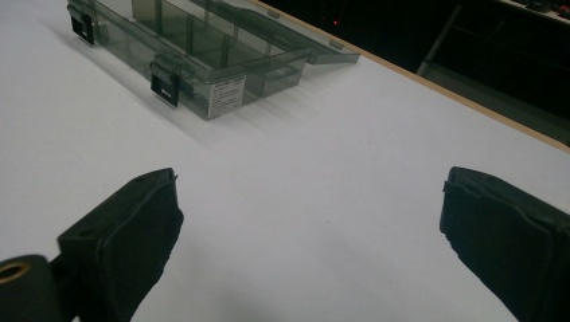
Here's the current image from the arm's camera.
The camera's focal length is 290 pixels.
> I'm trying to figure out how much farther back the point at (442, 132) is than the point at (303, 242). Any idea? Answer in a sentence.
It's 5.8 inches deeper.
> Which one is closer to the lens, the point at (352, 219) or the point at (198, 24), in this image? Answer in a sentence.
The point at (352, 219) is in front.
> How far is the box at (202, 54) from me, looking through this camera? Tell me briefly.
11.0 inches from the camera.
